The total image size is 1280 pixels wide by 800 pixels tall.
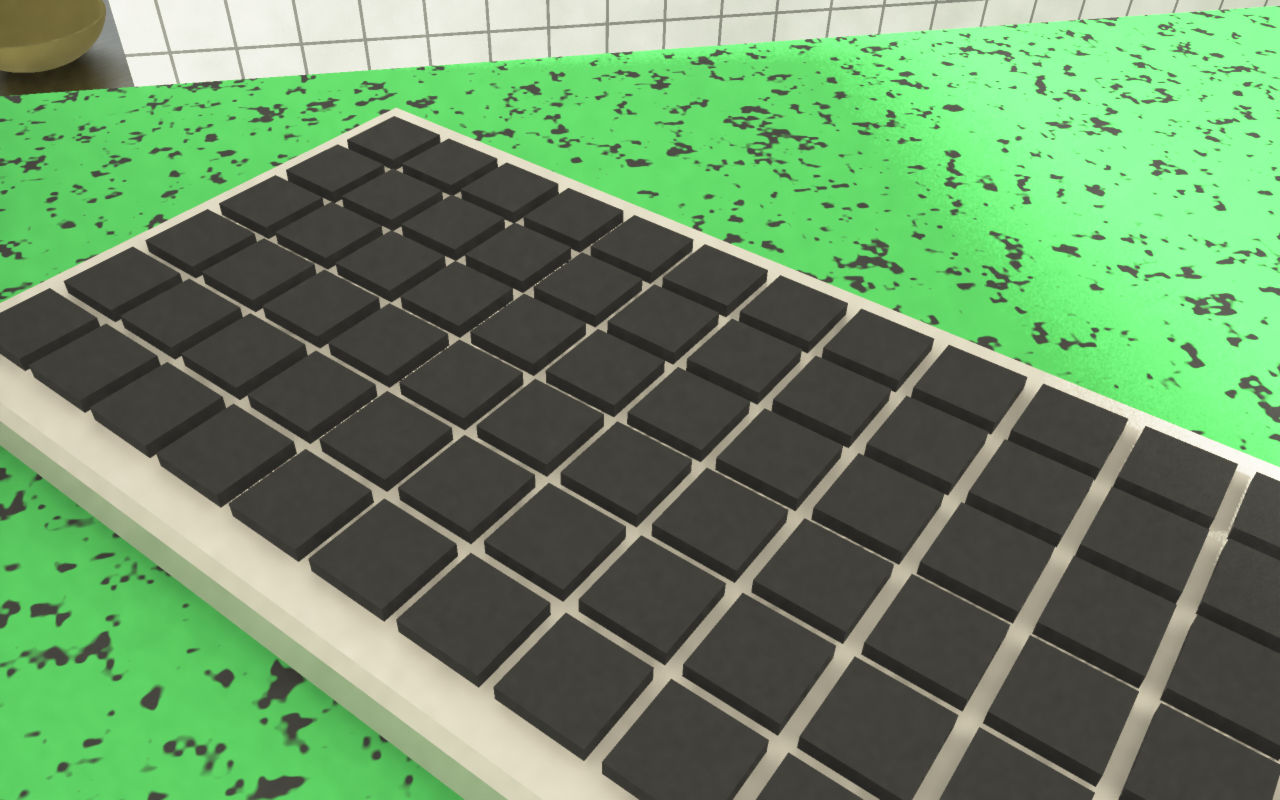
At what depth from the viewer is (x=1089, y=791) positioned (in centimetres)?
14.0

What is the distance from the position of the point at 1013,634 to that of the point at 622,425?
0.238 ft

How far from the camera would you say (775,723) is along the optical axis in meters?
0.147

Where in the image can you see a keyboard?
(647,500)

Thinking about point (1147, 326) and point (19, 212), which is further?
point (19, 212)

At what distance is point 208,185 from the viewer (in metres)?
0.279

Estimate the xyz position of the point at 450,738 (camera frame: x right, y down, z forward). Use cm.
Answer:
(-2.6, 4.6, 14.7)

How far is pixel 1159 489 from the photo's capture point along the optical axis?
18.1 cm

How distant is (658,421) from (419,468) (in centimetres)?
4.2

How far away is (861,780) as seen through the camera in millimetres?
142

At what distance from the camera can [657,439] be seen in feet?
0.628

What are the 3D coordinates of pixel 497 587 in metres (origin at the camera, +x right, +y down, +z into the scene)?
(-0.022, 0.028, 0.162)

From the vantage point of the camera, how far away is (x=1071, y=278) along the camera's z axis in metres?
0.257

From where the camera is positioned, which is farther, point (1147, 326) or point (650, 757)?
point (1147, 326)

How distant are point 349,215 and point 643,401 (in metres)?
0.089

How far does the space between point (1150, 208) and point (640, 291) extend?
14.8cm

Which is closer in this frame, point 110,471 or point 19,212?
point 110,471

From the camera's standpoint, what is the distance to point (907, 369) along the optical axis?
0.203 m
